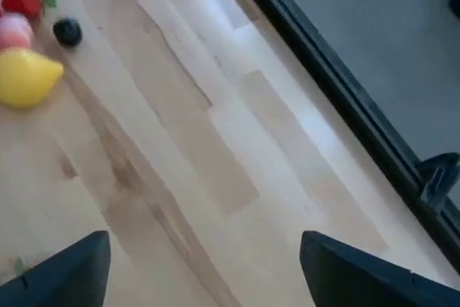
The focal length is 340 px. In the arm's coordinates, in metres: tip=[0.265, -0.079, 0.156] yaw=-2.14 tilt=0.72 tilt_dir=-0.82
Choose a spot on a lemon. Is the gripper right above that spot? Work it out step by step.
Lemon: at (20, 78)
Spot straight below the gripper: (150, 283)
Gap right in the picture: about -0.109 m
Gap up in the picture: about 0.145 m
Picture right, in the arm's axes = (cos(yaw), sin(yaw)) = (cos(-2.14), sin(-2.14)) = (-0.539, -0.842)
Picture up, in the arm's axes = (-sin(yaw), cos(yaw)) = (0.842, -0.539)
Move = gap right * picture right + gap up * picture up = -0.109 * (-0.539, -0.842) + 0.145 * (0.842, -0.539) = (0.181, 0.014) m
Target = tip + move = (0.265, -0.079) + (0.181, 0.014) = (0.446, -0.065) m
Distance to move = sqrt(0.181^2 + 0.014^2) = 0.182 m
Lined up (within 0.02 m)? 0.182 >= 0.02, so no
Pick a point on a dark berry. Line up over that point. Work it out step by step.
Dark berry: at (67, 30)
Spot straight below the gripper: (150, 283)
Gap right in the picture: about -0.083 m
Gap up in the picture: about 0.209 m
Picture right, in the arm's axes = (cos(yaw), sin(yaw)) = (cos(-2.14), sin(-2.14)) = (-0.539, -0.842)
Picture up, in the arm's axes = (-sin(yaw), cos(yaw)) = (0.842, -0.539)
Move = gap right * picture right + gap up * picture up = -0.083 * (-0.539, -0.842) + 0.209 * (0.842, -0.539) = (0.221, -0.043) m
Target = tip + move = (0.265, -0.079) + (0.221, -0.043) = (0.486, -0.122) m
Distance to move = sqrt(0.221^2 + (-0.043)^2) = 0.225 m
Already lined up (within 0.02 m)? 0.225 >= 0.02, so no
